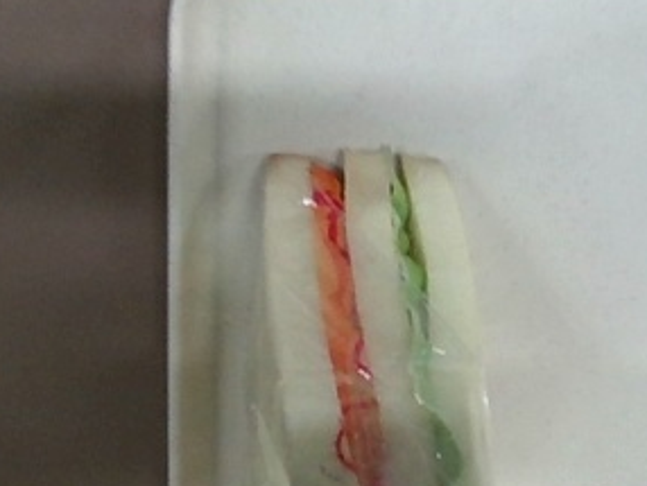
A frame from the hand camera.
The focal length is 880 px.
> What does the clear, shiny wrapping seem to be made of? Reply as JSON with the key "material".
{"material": "plastic"}
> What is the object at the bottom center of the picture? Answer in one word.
Sandwich
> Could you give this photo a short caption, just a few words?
Layered sandwich on a white surface
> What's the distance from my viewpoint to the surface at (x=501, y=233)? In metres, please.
Around 0.242 m.
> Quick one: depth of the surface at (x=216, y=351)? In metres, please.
Around 0.253 m.
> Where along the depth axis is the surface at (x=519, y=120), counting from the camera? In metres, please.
Around 0.236 m.
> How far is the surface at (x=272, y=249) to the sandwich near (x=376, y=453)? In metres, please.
Around 0.058 m.
